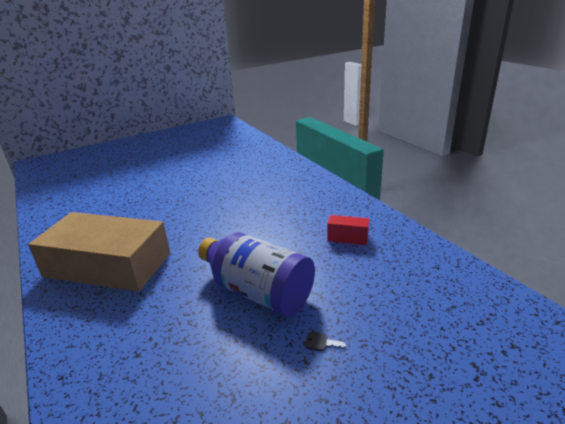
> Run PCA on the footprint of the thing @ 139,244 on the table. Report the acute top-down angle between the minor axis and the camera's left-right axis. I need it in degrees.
74
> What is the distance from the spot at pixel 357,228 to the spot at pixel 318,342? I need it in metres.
0.192
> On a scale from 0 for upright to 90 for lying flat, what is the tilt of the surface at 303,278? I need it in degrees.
0
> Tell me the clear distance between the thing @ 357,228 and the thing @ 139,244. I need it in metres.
0.223
